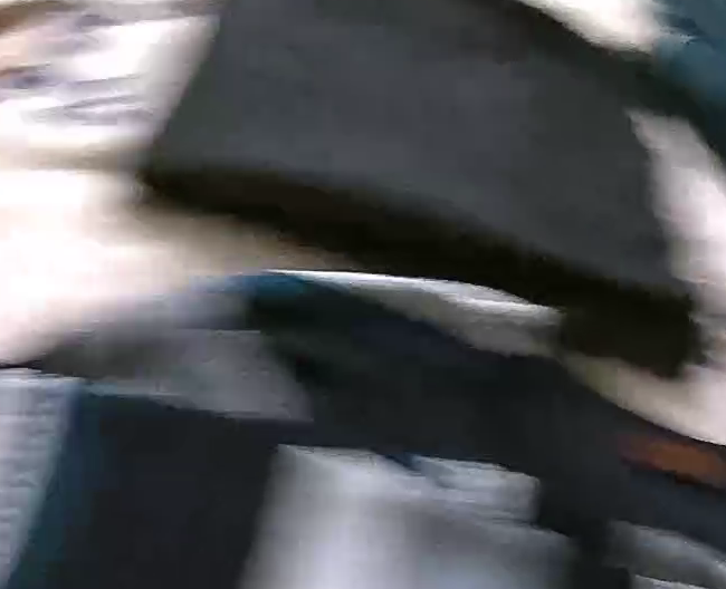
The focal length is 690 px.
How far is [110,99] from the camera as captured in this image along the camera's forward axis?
1.037 ft

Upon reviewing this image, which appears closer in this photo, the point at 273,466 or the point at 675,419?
the point at 273,466

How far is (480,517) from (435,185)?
0.14 metres

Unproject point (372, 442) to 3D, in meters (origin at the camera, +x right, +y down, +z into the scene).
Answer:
(0.004, 0.052, 0.241)

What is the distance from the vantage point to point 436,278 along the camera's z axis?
30.7 centimetres

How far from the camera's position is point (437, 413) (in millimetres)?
256

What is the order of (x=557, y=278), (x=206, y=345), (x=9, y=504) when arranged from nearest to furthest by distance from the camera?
(x=9, y=504), (x=206, y=345), (x=557, y=278)

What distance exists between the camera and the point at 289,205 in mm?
294

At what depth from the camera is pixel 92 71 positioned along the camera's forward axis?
32.5 centimetres

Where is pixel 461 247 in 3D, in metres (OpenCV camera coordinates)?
(0.044, -0.021, 0.301)

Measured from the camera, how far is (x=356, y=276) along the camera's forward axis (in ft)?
0.94

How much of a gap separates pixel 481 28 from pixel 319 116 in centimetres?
14.5

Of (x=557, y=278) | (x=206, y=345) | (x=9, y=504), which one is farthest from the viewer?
(x=557, y=278)

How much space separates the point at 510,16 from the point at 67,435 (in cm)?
35.7

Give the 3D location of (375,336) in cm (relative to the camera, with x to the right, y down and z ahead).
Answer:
(0.5, 1.6, 26.9)

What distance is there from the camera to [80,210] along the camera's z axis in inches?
10.87

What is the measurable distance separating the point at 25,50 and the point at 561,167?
28.7 cm

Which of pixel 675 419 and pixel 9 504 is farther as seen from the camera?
pixel 675 419

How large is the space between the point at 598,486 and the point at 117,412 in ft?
0.62

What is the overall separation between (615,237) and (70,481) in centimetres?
26.8

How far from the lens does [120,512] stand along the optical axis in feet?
0.66

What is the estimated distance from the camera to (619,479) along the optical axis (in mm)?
267

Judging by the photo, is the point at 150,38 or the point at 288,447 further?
the point at 150,38
